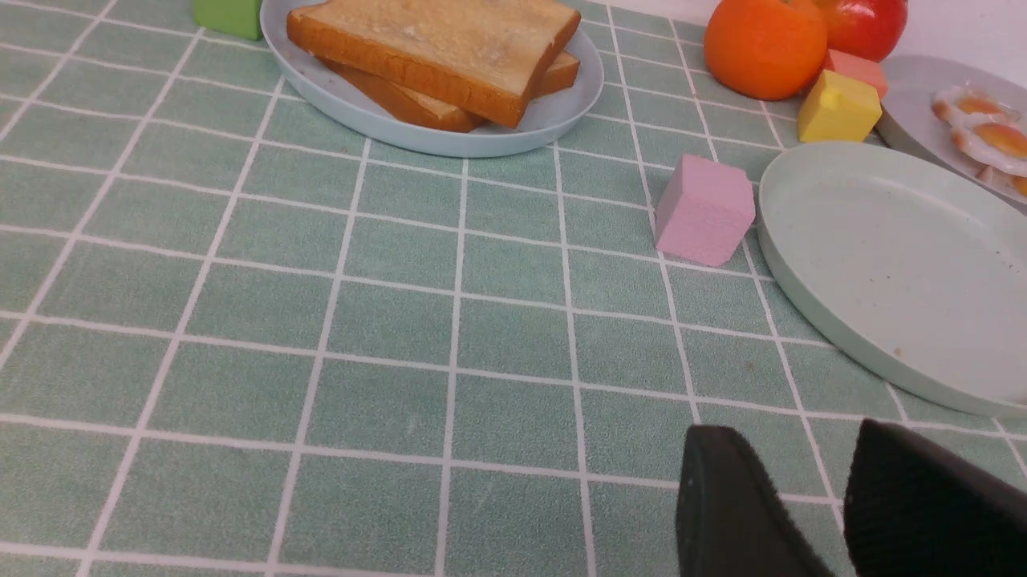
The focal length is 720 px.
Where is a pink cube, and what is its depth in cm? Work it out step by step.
Position in the image: (705, 211)
Edge pixels: (690, 260), (720, 163)
Size in pixels = √((720 - 690)² + (260 - 163)²) = 102 px
Real size ≈ 4.6 cm
Distance = focal length · real size / size in pixels = 720 · 4.6 / 102 = 32.5 cm
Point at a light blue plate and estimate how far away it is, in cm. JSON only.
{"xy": [553, 121], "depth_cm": 38.8}
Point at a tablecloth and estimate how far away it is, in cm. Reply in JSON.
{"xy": [321, 320], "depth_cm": 26.6}
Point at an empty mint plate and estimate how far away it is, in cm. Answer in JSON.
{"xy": [899, 264], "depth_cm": 37.1}
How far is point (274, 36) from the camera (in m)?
0.36
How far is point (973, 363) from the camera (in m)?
0.33
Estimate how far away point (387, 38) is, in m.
0.35
